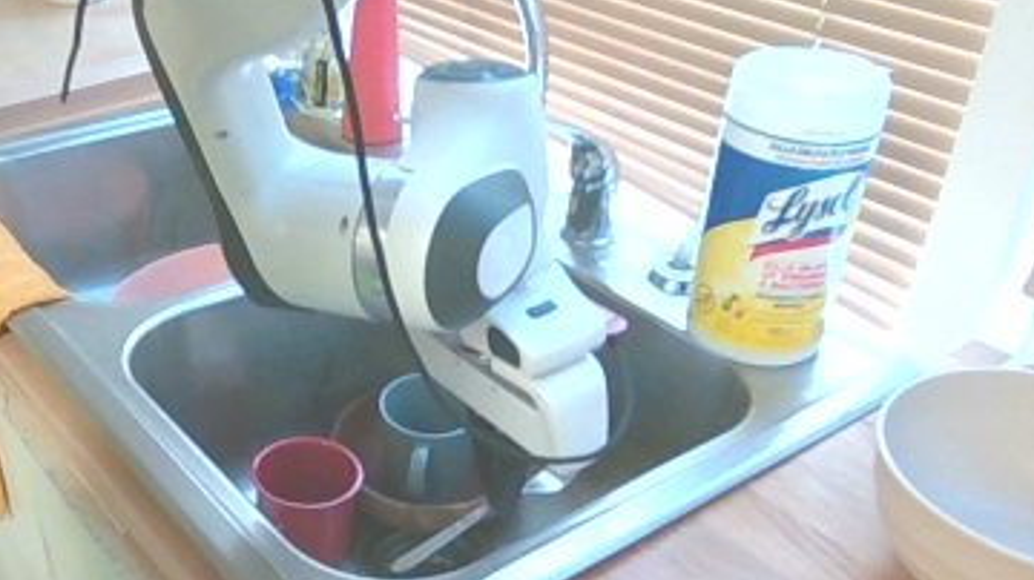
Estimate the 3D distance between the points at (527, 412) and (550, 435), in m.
0.030
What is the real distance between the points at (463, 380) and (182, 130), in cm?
29.7
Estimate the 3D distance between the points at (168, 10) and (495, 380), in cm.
35.8
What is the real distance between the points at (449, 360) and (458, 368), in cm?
1.1
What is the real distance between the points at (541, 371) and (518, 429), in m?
0.073
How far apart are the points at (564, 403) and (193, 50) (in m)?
0.323
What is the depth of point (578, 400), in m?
0.721
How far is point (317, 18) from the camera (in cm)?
48.4
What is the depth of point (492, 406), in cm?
79.3
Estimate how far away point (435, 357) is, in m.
0.844
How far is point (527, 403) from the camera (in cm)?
74.9
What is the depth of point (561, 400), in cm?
71.5
